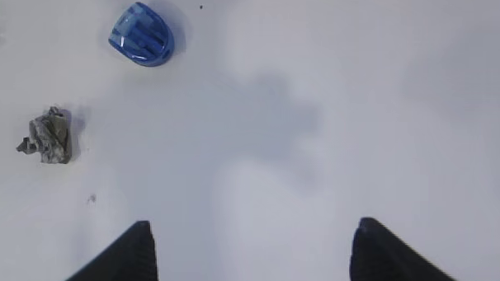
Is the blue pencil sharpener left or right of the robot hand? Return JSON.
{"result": "left"}
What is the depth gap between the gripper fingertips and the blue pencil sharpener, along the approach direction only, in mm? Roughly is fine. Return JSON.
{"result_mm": 186}
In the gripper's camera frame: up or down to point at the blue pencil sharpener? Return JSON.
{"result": "up"}
